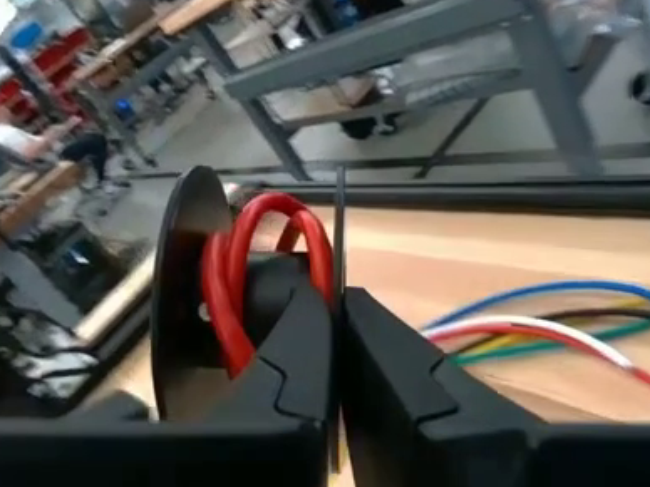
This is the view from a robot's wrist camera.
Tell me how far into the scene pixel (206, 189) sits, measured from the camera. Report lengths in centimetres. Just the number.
13.1
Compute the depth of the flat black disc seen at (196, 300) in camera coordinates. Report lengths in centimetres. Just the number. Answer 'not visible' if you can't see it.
12.0
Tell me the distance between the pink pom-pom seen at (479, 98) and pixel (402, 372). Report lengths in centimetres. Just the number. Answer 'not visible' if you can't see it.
not visible
